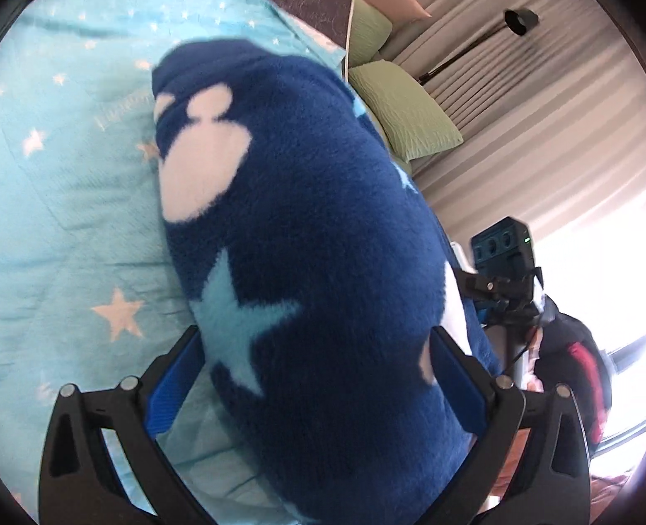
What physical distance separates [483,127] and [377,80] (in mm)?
501

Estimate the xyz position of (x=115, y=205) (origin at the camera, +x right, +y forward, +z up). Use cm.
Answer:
(-13.3, 12.1, 3.6)

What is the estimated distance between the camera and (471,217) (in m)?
0.990

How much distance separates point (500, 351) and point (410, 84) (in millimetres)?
1089

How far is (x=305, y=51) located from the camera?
24.03 inches

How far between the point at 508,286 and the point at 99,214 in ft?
0.971

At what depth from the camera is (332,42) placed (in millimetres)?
654

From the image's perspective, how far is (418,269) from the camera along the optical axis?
0.353ft

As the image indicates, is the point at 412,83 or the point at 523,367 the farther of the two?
the point at 412,83

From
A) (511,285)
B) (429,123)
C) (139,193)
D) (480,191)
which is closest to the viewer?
(139,193)

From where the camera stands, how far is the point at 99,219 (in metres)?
0.111

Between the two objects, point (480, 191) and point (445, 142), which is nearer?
point (445, 142)

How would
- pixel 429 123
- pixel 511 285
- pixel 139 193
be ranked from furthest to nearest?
pixel 429 123
pixel 511 285
pixel 139 193

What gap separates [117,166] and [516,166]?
1200 mm

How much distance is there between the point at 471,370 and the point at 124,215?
199 millimetres

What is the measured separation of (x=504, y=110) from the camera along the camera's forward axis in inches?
28.72

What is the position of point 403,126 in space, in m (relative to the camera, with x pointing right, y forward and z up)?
(0.294, 0.800, 0.490)

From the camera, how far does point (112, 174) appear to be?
12.5 centimetres

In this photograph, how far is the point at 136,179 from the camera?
0.137 meters

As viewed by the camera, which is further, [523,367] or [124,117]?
[523,367]

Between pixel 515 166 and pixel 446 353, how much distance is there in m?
1.111

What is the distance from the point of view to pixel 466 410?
6.8 cm

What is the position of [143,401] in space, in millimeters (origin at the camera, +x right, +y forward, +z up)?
(-56, 56, -44)
